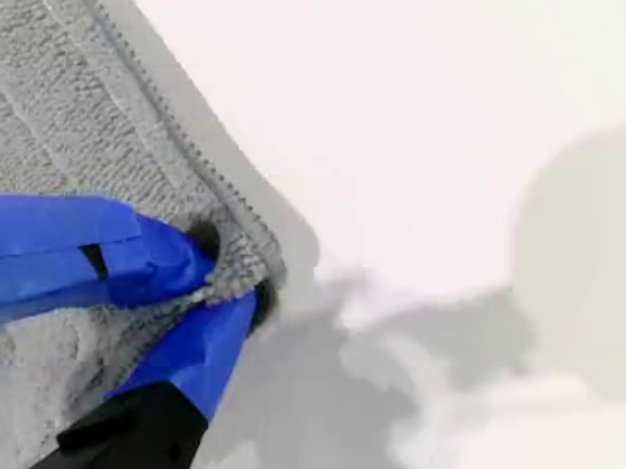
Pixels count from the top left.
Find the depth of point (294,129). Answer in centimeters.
around 14.6 cm

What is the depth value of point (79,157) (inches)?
around 6.3 in

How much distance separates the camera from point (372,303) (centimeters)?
around 15.2 cm

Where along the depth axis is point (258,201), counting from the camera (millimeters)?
around 155 mm

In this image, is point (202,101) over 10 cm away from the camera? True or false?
true

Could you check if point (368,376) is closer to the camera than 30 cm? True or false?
true

